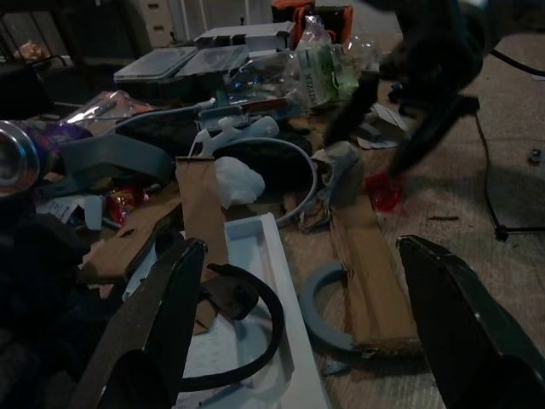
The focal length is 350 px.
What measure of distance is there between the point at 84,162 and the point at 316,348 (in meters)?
0.254

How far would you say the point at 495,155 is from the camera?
1.133ft

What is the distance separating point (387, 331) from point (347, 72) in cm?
32.3

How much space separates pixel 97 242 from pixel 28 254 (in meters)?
0.112

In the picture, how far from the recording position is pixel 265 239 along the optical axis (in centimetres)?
25.5

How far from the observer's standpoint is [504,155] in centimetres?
34.4

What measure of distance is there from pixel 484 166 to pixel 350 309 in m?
0.217

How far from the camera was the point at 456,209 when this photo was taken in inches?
11.28

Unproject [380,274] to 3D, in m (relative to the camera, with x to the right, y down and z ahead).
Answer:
(0.068, 0.048, 0.228)

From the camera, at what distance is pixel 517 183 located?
0.306m

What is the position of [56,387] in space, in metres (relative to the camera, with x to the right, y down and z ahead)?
(-0.099, 0.084, 0.155)

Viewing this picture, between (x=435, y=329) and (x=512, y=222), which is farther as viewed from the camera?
(x=512, y=222)

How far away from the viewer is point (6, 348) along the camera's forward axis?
15.3 cm

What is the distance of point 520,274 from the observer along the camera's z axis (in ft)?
0.750

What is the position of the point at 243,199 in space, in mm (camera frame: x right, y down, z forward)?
(-27, -2, 277)

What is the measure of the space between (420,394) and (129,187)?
29.5 centimetres

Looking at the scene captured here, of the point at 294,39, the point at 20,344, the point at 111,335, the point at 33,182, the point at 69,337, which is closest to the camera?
the point at 111,335

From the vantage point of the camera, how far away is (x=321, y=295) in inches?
9.06

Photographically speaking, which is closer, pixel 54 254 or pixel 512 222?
pixel 54 254

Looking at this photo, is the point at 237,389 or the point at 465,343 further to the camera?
the point at 237,389

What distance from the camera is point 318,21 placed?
43.9 centimetres

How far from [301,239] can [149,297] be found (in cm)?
20.6

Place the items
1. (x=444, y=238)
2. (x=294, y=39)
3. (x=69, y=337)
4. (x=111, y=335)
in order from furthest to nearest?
(x=294, y=39) > (x=444, y=238) > (x=69, y=337) > (x=111, y=335)
